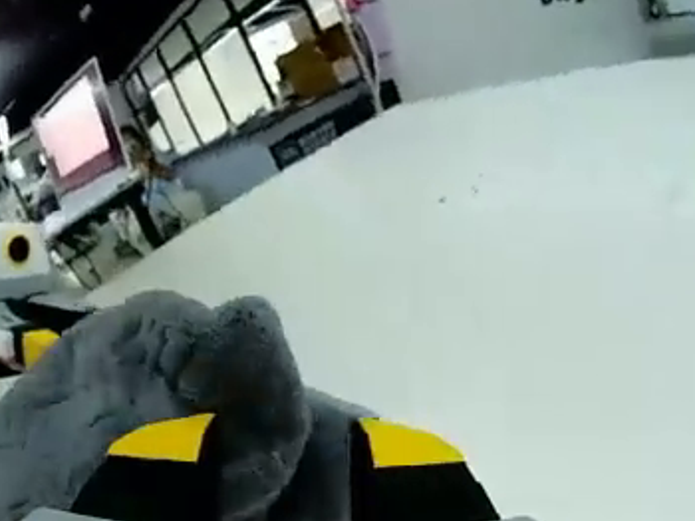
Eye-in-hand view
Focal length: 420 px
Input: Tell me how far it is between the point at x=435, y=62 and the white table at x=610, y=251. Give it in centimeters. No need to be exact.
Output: roughly 246 centimeters
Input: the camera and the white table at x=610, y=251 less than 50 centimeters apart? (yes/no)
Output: yes
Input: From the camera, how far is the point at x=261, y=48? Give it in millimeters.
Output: roughly 3896 millimeters
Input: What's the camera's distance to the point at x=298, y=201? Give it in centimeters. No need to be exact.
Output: roughly 61 centimeters
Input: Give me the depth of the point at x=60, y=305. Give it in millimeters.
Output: roughly 287 millimeters
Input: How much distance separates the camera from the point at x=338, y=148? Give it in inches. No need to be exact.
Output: roughly 33 inches
